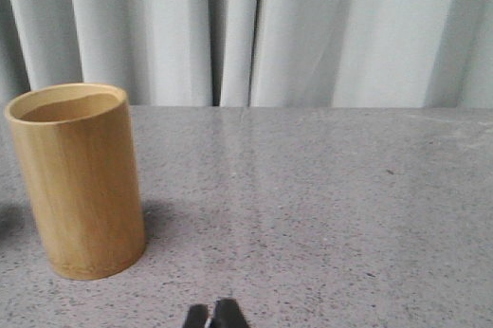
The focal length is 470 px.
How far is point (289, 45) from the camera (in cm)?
62.0
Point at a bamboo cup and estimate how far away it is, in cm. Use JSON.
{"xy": [71, 128], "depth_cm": 29.1}
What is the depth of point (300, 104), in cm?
67.3
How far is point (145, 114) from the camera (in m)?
0.653
